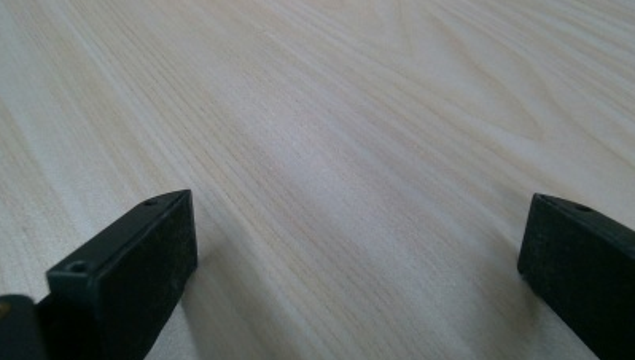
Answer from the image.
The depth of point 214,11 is 14.7 centimeters.
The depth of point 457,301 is 9.3 centimeters.
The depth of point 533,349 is 8.8 centimeters.
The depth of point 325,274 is 9.7 centimeters.
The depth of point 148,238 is 6.5 centimeters.
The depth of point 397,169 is 11.2 centimeters.
